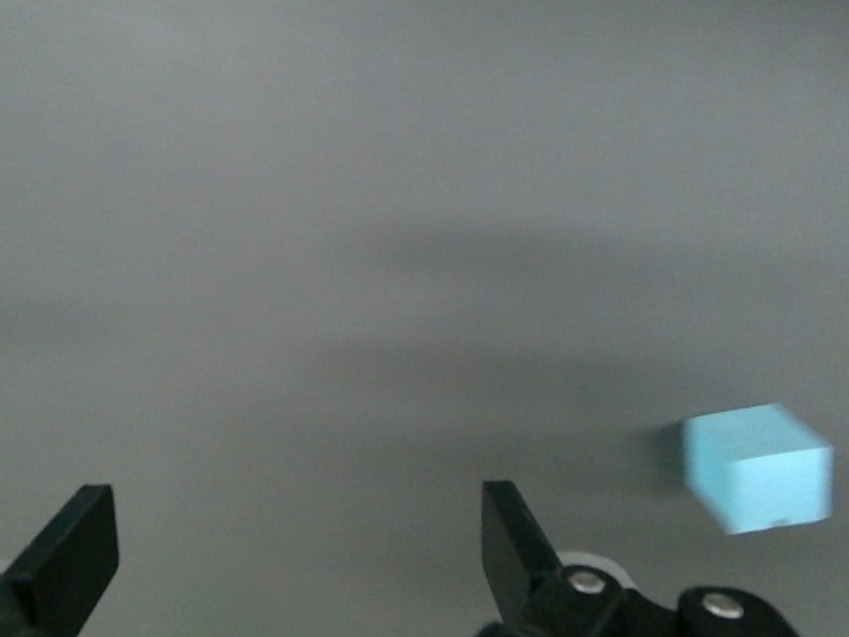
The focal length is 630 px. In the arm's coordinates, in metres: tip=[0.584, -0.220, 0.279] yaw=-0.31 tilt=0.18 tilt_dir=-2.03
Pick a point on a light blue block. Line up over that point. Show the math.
Light blue block: pixel (759, 465)
Spot straight below the gripper: (335, 267)
Offset right in the picture ≈ 0.282 m
Offset up in the picture ≈ -0.128 m
Picture right, in the arm's axes = (cos(yaw), sin(yaw)) = (cos(-0.31), sin(-0.31)) = (0.952, -0.305)
Picture up, in the arm's axes = (-sin(yaw), cos(yaw)) = (0.305, 0.952)
Move = offset right × picture right + offset up × picture up = 0.282 × (0.952, -0.305) + (-0.128) × (0.305, 0.952) = (0.229, -0.208) m
New position = tip + move = (0.584, -0.220) + (0.229, -0.208) = (0.813, -0.428) m
Length of the move = √(0.229² + (-0.208)²) = 0.309 m
Lined up already (within 0.02 m)? 0.309 ≥ 0.02, so no
